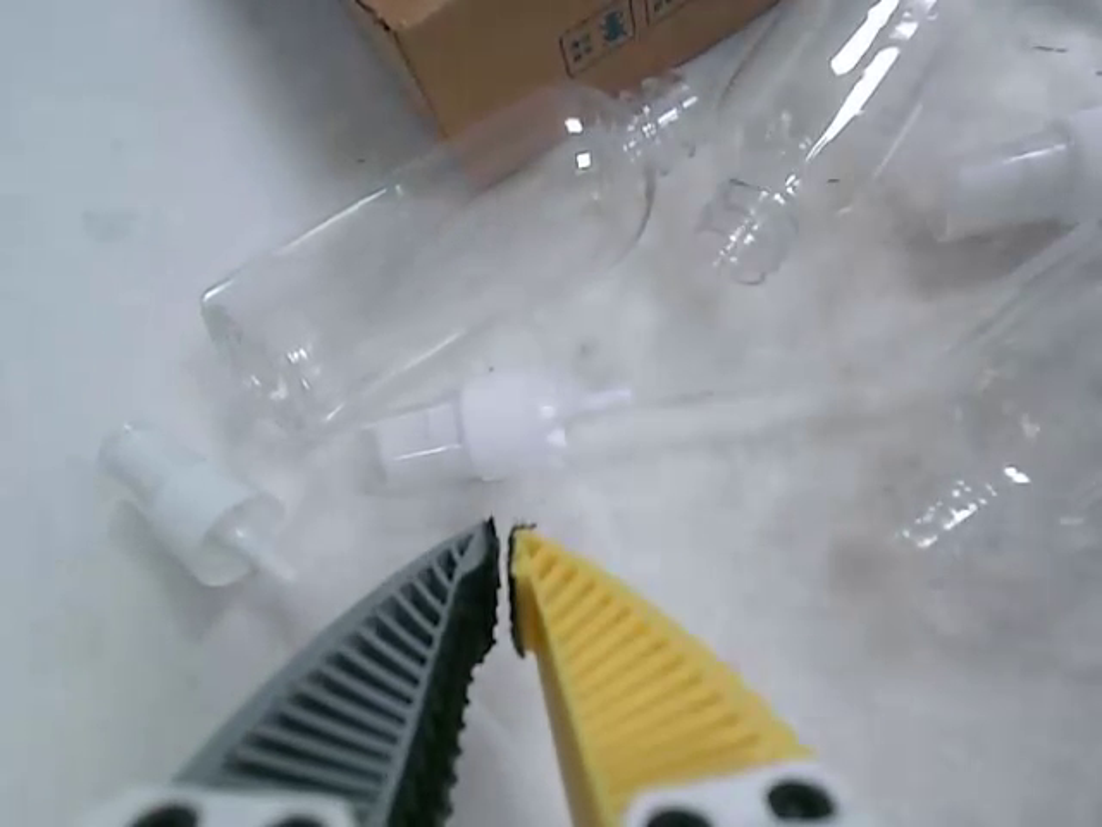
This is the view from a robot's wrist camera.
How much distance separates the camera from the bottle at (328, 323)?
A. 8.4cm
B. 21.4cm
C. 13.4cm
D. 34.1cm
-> B
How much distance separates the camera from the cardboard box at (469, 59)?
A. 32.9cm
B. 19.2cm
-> B
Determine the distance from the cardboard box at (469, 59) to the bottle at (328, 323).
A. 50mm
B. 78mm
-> B
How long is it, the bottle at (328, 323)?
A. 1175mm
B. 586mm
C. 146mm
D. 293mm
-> C
